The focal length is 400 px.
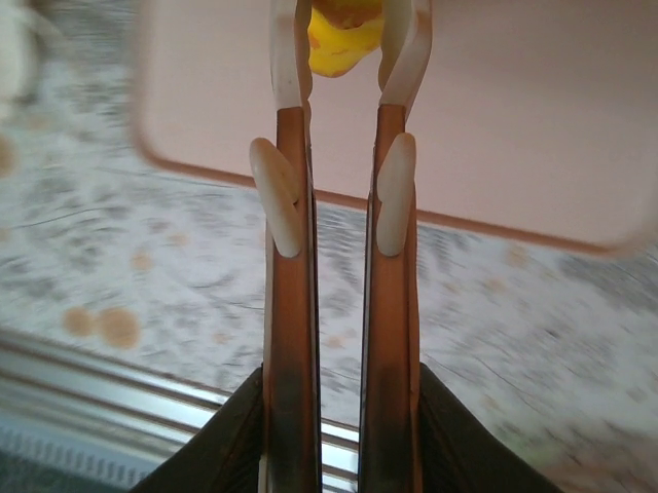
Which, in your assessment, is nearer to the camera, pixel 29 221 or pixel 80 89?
pixel 80 89

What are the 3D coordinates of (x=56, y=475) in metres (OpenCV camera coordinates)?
(-0.269, 0.220, 0.388)

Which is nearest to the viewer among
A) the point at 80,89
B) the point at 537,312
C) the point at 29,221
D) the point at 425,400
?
the point at 425,400

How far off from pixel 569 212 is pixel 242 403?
0.903 ft

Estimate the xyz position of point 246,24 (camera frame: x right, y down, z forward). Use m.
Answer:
(-0.060, -0.161, 0.283)

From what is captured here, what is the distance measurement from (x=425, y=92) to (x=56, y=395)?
1.365 ft

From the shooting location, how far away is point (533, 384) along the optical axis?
0.994 feet

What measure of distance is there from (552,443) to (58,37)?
499mm

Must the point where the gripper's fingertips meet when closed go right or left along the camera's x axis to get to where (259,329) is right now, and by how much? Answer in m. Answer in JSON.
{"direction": "left", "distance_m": 0.060}

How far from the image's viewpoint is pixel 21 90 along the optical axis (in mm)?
321

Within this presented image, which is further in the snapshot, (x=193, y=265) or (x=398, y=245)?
(x=193, y=265)

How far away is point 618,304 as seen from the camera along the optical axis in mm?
282

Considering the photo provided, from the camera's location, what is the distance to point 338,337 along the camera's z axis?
12.59 inches

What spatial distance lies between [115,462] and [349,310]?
0.897 feet

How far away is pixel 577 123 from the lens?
0.262 metres

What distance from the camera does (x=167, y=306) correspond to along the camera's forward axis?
0.338 meters

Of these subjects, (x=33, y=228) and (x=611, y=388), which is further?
(x=33, y=228)

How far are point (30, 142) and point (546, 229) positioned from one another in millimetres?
410

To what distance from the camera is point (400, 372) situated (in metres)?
0.077

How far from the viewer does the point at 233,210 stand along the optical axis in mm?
313

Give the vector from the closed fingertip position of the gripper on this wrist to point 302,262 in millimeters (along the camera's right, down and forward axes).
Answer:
(-8, -30, -12)

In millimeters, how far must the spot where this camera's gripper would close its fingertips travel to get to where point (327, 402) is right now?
255

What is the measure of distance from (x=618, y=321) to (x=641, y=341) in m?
0.022

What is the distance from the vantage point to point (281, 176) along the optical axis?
0.084 m

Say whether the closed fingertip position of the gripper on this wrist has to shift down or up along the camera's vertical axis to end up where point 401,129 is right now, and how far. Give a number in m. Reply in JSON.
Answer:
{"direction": "up", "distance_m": 0.059}

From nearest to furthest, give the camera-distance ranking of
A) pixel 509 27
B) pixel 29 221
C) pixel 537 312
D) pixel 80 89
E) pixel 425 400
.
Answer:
pixel 425 400 → pixel 509 27 → pixel 537 312 → pixel 80 89 → pixel 29 221

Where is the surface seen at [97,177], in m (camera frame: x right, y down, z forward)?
(-0.191, -0.060, 0.325)
